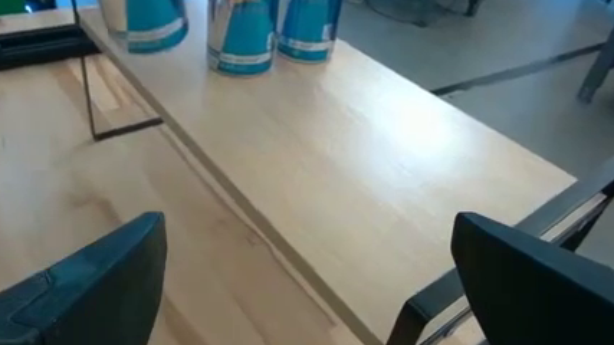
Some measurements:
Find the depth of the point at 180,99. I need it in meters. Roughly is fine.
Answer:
0.31 m
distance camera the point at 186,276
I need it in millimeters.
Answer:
383 mm
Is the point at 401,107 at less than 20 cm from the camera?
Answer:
no
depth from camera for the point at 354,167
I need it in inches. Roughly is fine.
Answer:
11 in
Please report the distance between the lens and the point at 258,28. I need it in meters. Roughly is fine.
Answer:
0.34 m
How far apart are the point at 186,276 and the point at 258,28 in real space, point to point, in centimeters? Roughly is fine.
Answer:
21 cm
